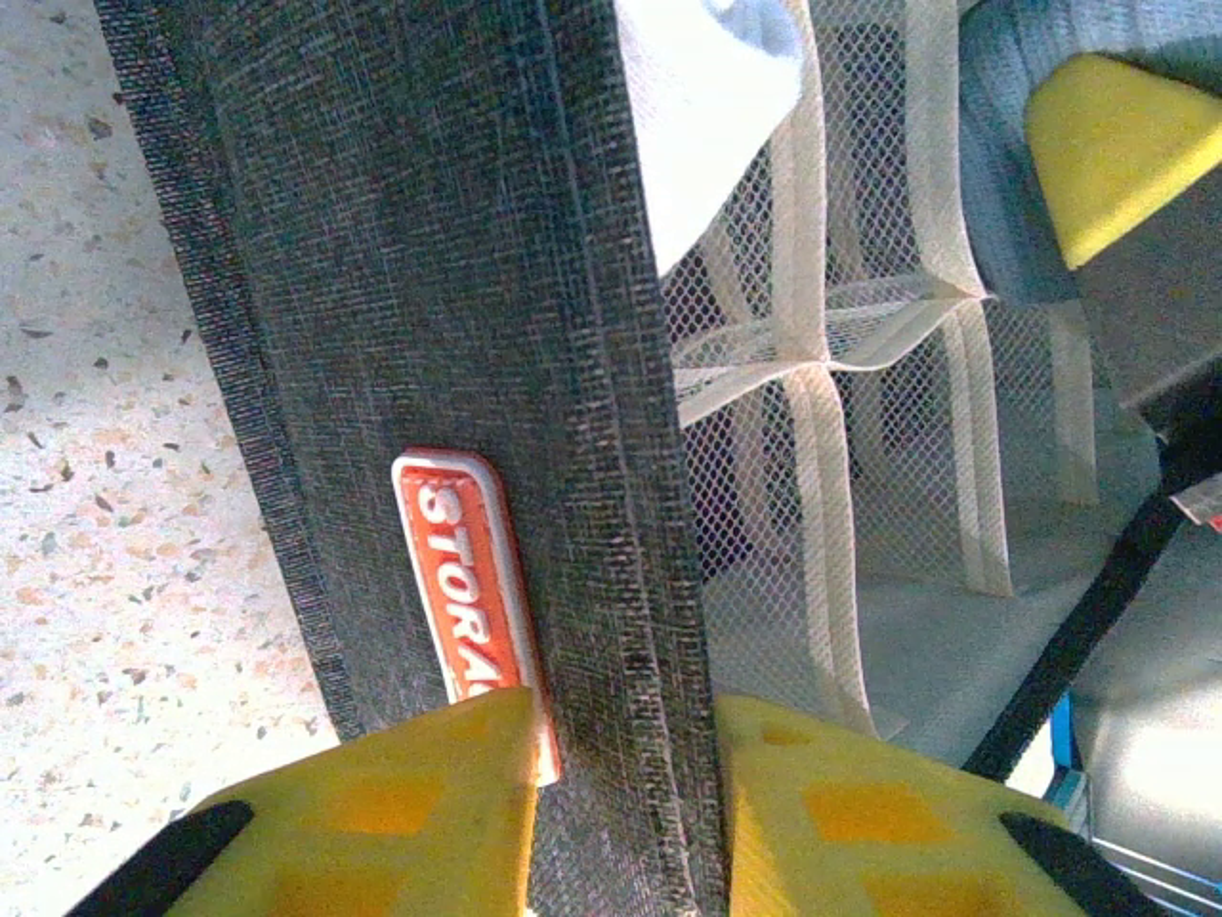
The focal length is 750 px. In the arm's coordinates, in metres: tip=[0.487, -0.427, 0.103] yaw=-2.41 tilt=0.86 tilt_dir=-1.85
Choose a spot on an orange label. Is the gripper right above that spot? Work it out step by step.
Orange label: at (463, 595)
Where the gripper would land: (620, 730)
Error right in the image ≈ -0.012 m
Error up in the image ≈ 0.016 m
Image right, in the arm's axes = (cos(yaw), sin(yaw)) = (cos(-2.41), sin(-2.41)) = (-0.744, -0.668)
Image up, in the arm's axes = (-sin(yaw), cos(yaw)) = (0.668, -0.744)
Move = error right · image right + error up · image up = -0.012 · (-0.744, -0.668) + 0.016 · (0.668, -0.744) = (0.020, -0.004) m
Target = tip + move = (0.487, -0.427) + (0.020, -0.004) = (0.507, -0.431) m
Length of the move = √(0.020² + (-0.004)²) = 0.02040 m
Lined up (within 0.02 m)? 0.02040 ≥ 0.02, so no
